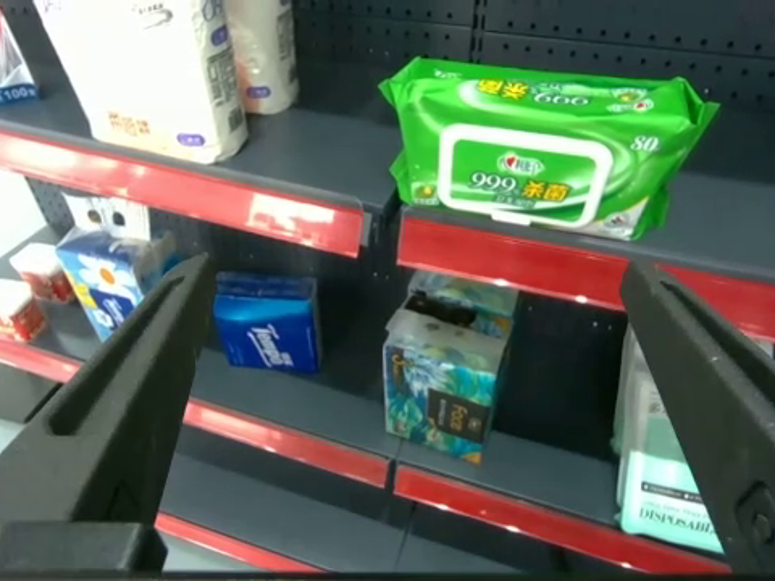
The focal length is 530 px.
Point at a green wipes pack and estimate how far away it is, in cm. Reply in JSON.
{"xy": [544, 146], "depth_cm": 35.1}
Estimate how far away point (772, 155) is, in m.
0.496
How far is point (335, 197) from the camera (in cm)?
43.0
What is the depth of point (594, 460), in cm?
70.9
